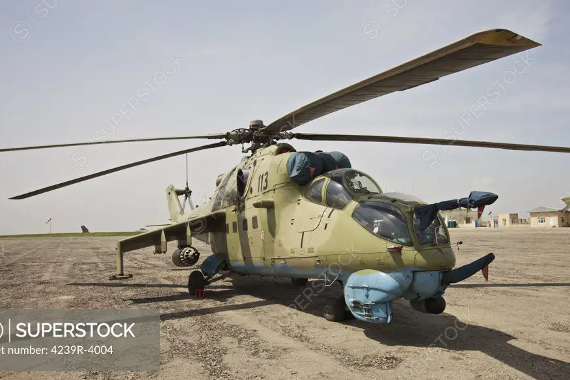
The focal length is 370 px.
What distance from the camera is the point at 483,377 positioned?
501 centimetres

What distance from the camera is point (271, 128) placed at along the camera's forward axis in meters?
10.1

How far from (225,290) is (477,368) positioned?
872 cm

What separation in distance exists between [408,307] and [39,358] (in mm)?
7653

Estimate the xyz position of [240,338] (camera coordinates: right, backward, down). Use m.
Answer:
(-0.84, -7.09, 2.81)

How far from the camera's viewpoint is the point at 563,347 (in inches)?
237

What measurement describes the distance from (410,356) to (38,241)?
5540 cm

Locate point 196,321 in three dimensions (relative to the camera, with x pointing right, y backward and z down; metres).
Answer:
(-1.97, -8.48, 2.95)

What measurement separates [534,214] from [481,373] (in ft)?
268

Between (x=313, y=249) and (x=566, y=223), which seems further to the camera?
(x=566, y=223)

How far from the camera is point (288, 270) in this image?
8667 mm

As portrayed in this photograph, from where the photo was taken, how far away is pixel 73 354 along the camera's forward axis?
250 inches

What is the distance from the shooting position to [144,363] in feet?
19.3

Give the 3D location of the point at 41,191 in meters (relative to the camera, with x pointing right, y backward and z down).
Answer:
(-6.81, -10.77, 0.04)

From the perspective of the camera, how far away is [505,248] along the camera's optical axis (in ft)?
76.8

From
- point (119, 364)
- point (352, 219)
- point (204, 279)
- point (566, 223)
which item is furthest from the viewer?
point (566, 223)

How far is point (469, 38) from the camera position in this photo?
3.71 meters

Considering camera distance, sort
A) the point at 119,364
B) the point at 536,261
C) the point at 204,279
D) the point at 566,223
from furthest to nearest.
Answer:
the point at 566,223 → the point at 536,261 → the point at 204,279 → the point at 119,364

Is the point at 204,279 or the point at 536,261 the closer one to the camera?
the point at 204,279

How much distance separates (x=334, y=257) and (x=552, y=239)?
28890 mm

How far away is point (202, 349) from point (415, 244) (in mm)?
4063

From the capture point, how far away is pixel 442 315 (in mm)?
8324
